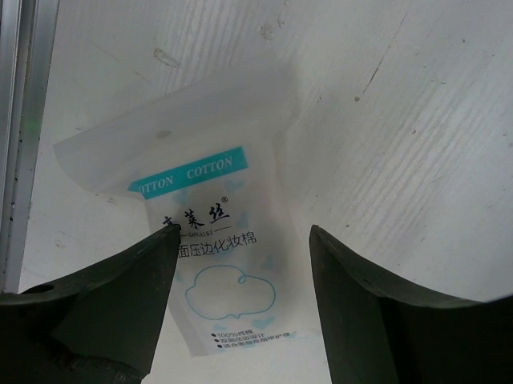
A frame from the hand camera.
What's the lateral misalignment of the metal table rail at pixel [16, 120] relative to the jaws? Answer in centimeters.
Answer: 13.5 cm to the left.
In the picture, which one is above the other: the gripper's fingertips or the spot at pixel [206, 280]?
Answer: The gripper's fingertips.
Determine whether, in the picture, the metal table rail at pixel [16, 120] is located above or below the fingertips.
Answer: Above.
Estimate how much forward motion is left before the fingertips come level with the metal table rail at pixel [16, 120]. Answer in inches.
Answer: ~2.6 in.
